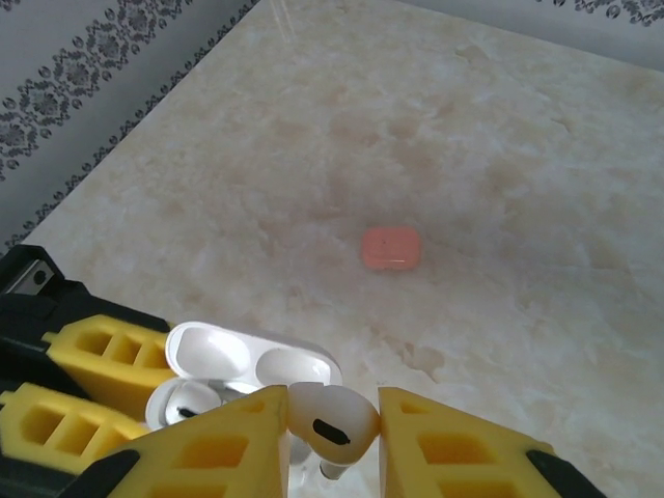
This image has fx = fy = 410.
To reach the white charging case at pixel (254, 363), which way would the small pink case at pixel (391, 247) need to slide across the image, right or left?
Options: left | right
left
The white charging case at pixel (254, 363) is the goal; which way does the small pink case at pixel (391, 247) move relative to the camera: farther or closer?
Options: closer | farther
closer
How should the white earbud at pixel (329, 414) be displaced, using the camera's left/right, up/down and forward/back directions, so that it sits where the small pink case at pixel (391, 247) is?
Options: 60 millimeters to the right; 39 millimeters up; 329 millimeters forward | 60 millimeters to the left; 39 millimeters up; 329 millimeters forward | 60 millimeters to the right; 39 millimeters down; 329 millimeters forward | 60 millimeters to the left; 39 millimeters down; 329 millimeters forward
60 millimeters to the right; 39 millimeters up; 329 millimeters forward
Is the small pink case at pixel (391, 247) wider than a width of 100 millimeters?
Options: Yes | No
No
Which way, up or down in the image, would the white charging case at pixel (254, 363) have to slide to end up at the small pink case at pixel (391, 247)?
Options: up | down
up
